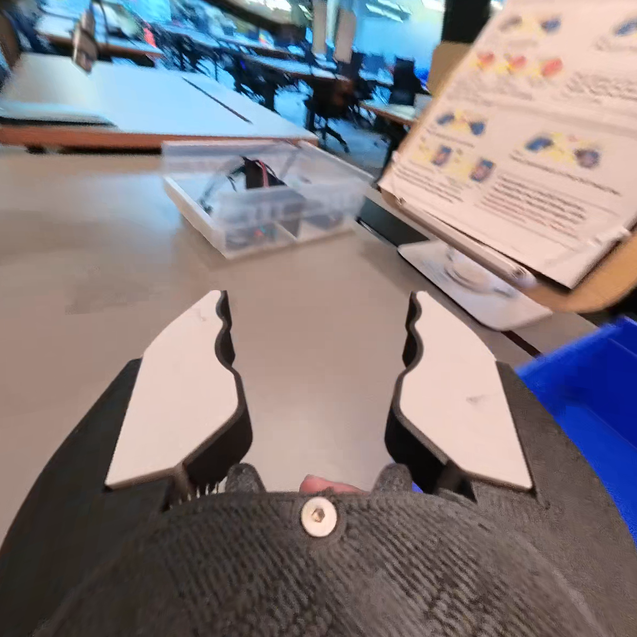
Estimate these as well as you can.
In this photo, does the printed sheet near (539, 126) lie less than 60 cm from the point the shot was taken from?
Yes

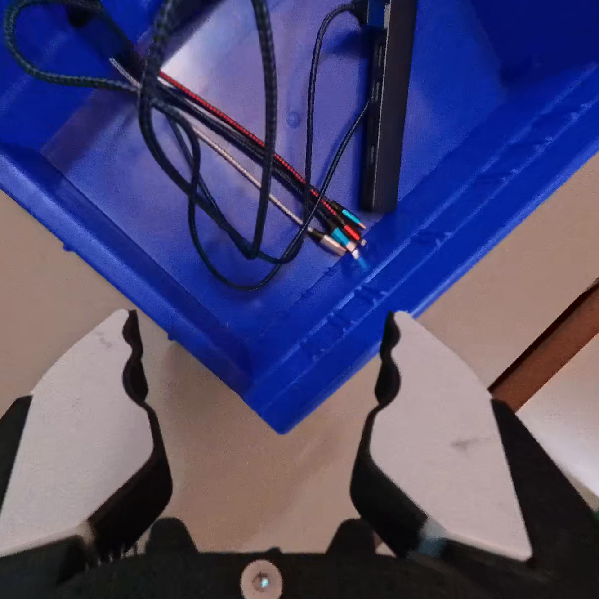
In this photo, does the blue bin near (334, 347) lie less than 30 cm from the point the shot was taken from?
Yes

